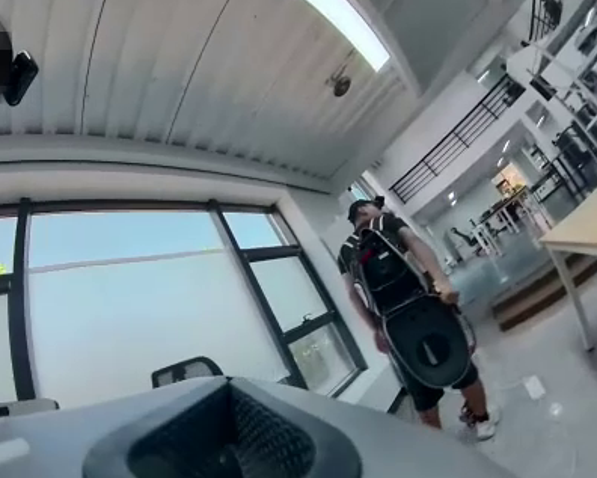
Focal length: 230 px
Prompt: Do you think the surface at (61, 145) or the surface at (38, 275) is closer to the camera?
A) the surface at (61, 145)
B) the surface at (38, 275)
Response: B

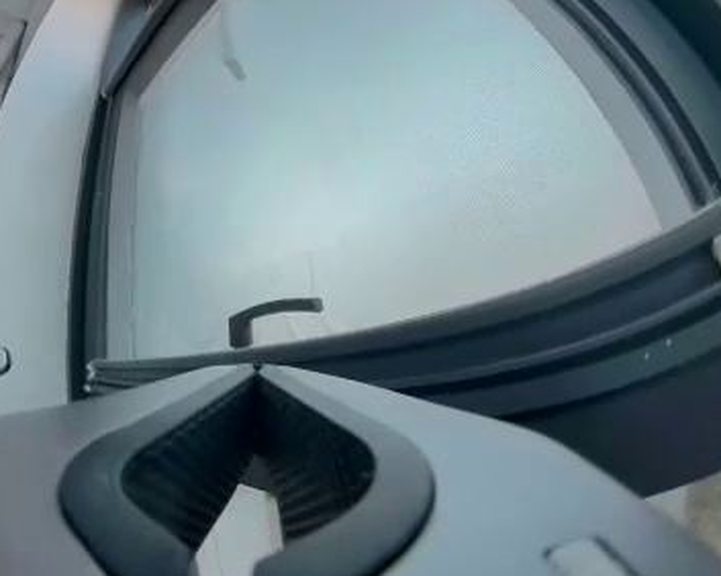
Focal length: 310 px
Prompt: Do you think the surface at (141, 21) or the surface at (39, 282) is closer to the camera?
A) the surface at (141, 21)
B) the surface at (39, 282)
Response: B

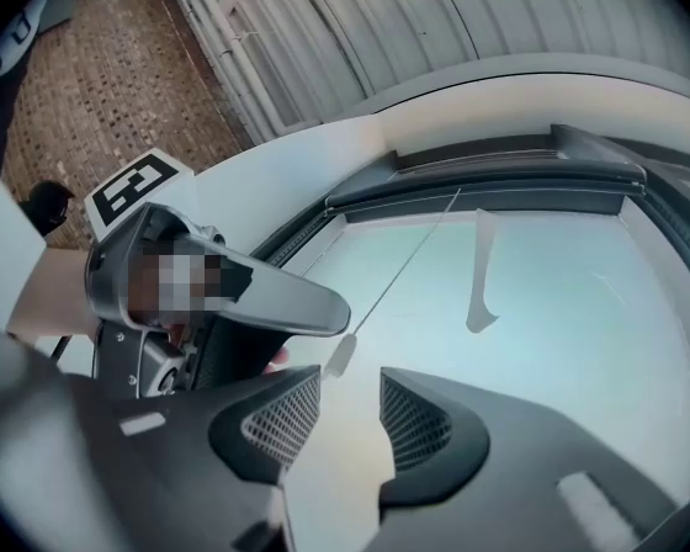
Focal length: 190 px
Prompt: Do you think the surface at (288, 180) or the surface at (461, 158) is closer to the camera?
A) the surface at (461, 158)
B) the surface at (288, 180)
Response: B

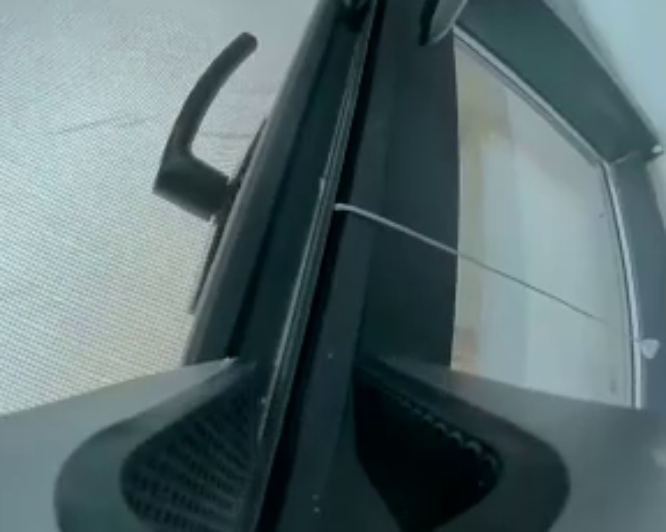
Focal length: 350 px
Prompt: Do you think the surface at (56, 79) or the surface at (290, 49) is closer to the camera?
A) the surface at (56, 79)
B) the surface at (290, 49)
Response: A

